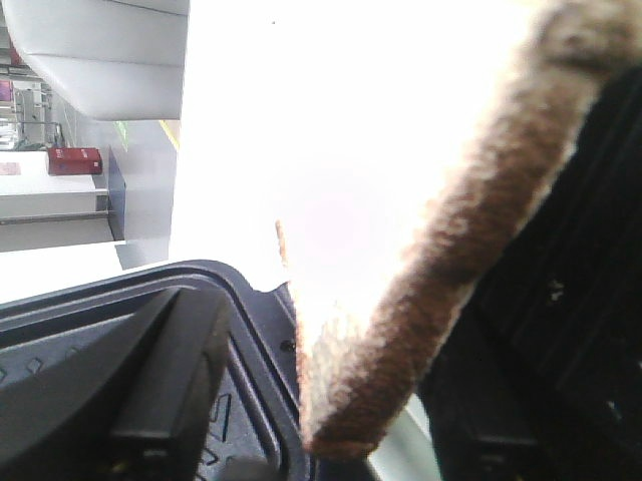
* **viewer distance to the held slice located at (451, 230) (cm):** 7.0
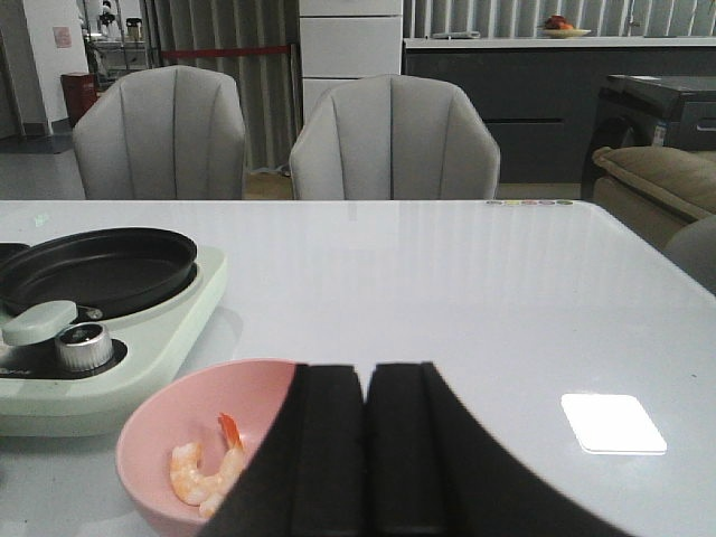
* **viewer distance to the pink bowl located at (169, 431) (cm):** 34.2
